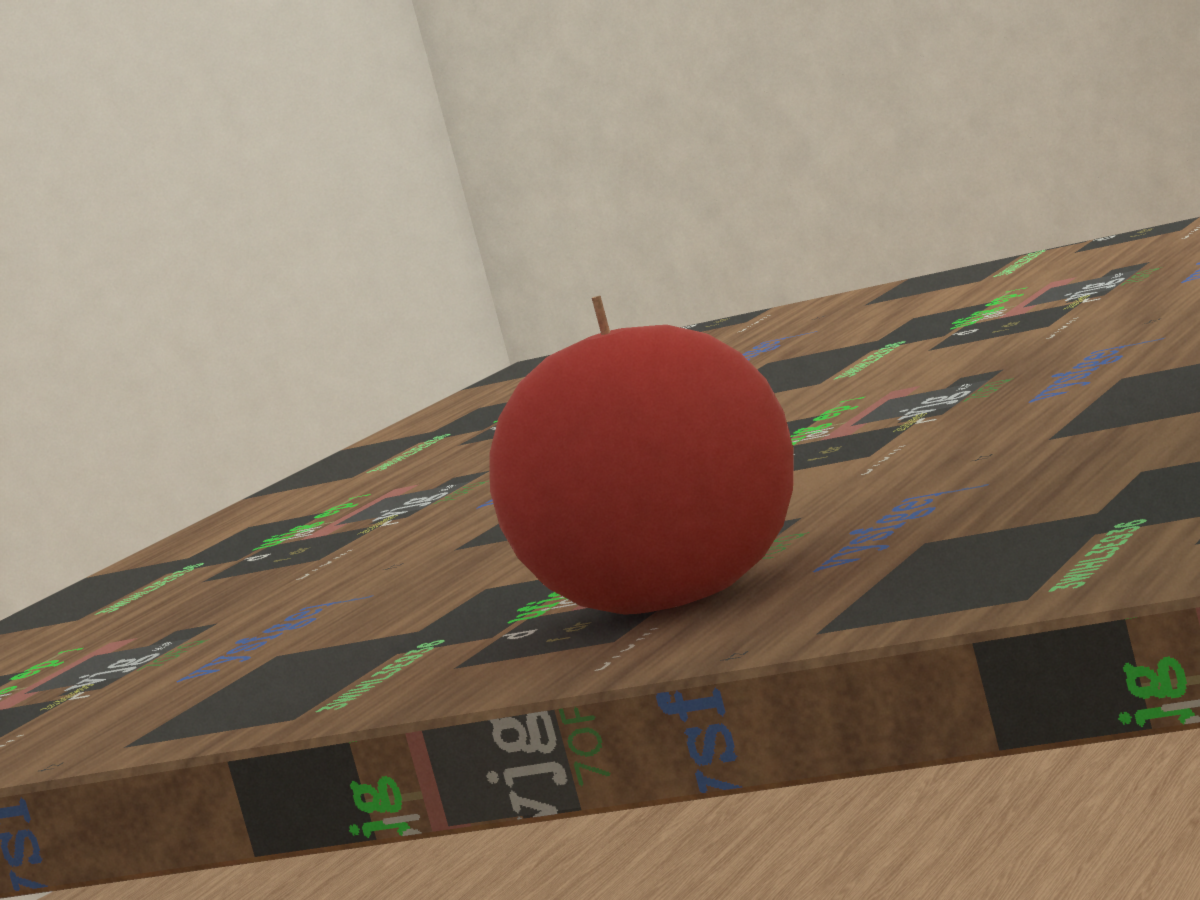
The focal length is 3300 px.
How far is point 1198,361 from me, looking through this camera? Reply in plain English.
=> Roughly 1.05 m.
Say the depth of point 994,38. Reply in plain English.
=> 4.18 m or so.
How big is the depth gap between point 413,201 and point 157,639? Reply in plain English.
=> Point 413,201 sits 3.68 m further back.
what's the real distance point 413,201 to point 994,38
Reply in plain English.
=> About 0.96 m, straight-line.
